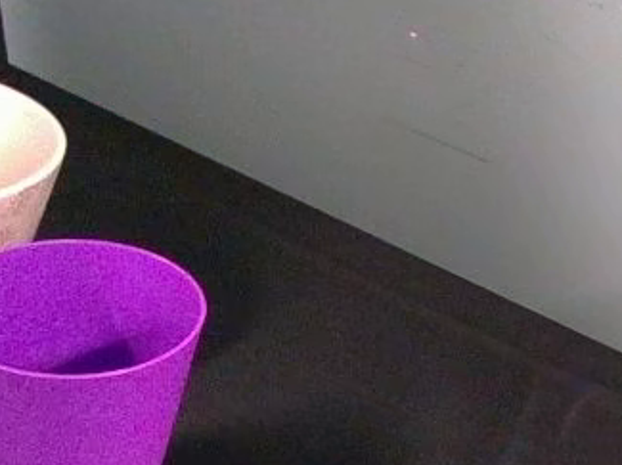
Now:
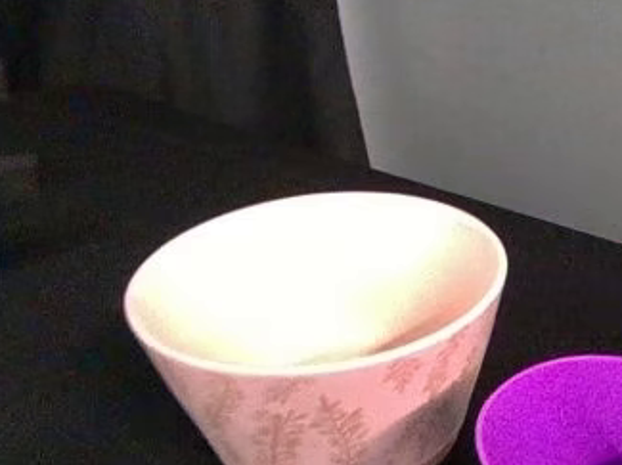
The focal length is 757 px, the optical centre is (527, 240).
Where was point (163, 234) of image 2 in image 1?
out of view
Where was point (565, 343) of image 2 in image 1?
hidden
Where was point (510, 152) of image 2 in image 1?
[178, 73]
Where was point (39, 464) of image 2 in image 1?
out of view
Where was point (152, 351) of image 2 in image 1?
out of view
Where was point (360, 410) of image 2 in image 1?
out of view
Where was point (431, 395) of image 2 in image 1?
out of view
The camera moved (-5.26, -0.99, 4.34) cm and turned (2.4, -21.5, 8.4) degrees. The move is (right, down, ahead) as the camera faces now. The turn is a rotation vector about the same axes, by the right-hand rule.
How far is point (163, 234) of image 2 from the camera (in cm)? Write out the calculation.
Match in image 1: out of view, so can't triangulate
Estimated depth ≈ 46.7 cm
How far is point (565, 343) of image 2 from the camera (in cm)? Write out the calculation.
Match in image 1: hidden, so can't triangulate
Estimated depth ≈ 37.2 cm
